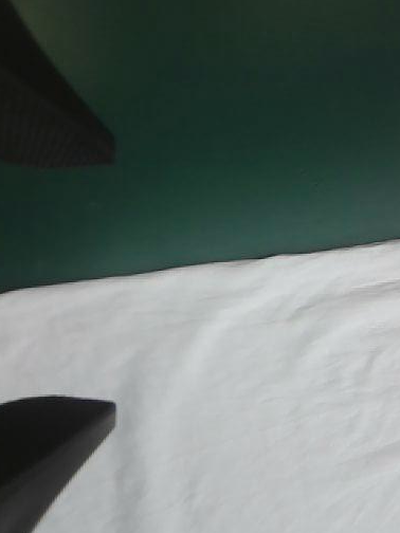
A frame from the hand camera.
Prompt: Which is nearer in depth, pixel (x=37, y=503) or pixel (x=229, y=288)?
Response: Pixel (x=37, y=503).

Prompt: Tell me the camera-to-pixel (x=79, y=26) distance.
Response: Around 32.5 cm.

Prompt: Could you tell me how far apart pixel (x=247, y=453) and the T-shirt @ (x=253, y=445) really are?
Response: Around 0.7 cm.

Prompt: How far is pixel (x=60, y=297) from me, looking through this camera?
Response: Around 32.1 cm.

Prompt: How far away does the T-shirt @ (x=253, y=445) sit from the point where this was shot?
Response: Around 34.8 cm.

